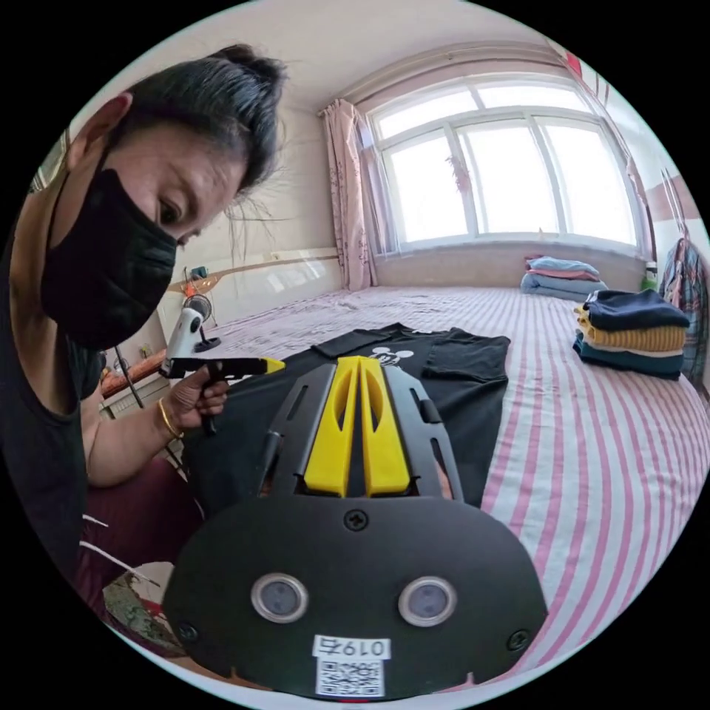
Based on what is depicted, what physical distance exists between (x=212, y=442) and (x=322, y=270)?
1.767 meters

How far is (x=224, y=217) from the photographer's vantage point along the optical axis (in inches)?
43.68

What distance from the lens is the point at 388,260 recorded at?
1728mm

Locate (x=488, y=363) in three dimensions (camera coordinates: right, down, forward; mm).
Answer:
(234, 10, 324)

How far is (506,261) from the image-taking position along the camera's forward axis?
1109 mm

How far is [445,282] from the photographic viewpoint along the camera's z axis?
58.46 inches

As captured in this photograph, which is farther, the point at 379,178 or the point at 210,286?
the point at 379,178

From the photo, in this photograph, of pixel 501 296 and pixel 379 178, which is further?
pixel 379 178

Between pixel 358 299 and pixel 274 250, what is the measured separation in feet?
2.658

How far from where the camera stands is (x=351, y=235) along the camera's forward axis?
1.653 meters

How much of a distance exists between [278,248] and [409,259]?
1085mm

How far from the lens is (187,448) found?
24.3cm

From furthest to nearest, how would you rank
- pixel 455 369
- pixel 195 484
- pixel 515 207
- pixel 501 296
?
pixel 515 207 > pixel 501 296 > pixel 455 369 > pixel 195 484

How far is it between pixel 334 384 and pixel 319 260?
1.885 m

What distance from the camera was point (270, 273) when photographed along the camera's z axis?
141.4 centimetres

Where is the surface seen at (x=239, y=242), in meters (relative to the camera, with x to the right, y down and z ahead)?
(-0.862, -0.837, 1.228)

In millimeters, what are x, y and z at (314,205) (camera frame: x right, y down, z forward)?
(-399, -1431, 1610)

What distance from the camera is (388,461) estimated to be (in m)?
0.064

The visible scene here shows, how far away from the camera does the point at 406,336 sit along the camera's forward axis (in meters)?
0.530

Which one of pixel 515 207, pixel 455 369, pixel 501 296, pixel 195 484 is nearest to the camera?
pixel 195 484

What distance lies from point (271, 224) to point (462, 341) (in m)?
1.676

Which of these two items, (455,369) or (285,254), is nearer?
(455,369)

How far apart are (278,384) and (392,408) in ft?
1.174
